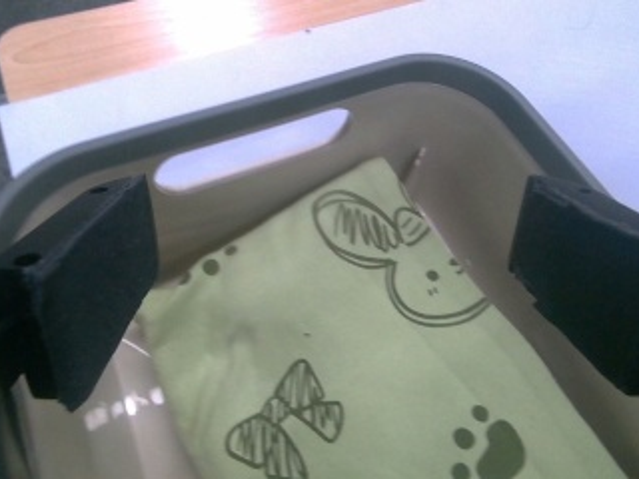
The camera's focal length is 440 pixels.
nearer item, the spot at pixel (240, 298) vs the spot at pixel (592, 68)	the spot at pixel (240, 298)
the spot at pixel (368, 80) vs the spot at pixel (44, 106) nearer	the spot at pixel (368, 80)
camera-to-spot at pixel (476, 96) distance	17.7 centimetres
the spot at pixel (256, 212) camera range	19.9 centimetres
depth at the spot at pixel (158, 70)	27.2 centimetres
